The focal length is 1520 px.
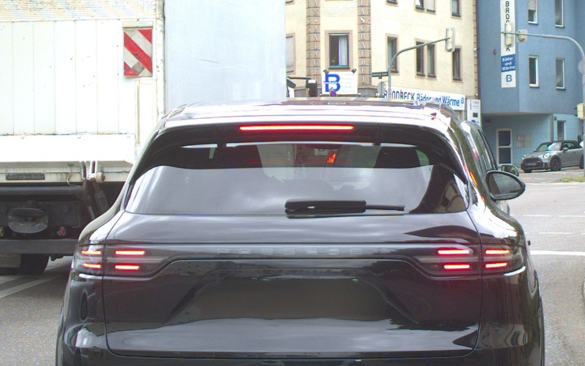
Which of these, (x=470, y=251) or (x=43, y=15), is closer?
(x=470, y=251)

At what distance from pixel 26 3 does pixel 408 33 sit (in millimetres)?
58470

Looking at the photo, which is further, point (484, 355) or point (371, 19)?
point (371, 19)

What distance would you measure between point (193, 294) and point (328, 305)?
49 cm

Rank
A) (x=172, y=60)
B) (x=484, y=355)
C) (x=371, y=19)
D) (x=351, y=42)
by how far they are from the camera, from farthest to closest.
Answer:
(x=351, y=42), (x=371, y=19), (x=172, y=60), (x=484, y=355)

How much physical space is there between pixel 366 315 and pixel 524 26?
5873cm

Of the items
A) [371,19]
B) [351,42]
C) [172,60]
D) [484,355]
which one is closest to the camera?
[484,355]

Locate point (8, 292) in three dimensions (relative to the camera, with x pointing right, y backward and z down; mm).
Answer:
(-2630, -14172, 1009)

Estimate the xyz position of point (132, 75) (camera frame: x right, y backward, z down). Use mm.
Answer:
(-1390, -13231, -924)

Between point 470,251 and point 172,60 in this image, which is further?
point 172,60

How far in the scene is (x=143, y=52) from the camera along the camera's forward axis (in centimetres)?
1319

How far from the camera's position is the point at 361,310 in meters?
5.51

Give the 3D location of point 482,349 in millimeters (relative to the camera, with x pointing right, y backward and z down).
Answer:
(699, -5586, 608)

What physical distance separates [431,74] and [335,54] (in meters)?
6.30

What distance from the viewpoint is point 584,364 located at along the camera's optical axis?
9.56 metres

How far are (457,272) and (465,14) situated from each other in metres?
71.3

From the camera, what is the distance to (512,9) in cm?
7789

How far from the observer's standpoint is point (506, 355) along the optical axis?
18.1 feet

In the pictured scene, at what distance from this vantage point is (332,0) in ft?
226

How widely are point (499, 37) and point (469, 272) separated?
73.7m

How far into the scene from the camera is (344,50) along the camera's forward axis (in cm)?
7417

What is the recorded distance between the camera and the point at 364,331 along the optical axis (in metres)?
5.57

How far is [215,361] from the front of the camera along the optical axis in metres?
5.59
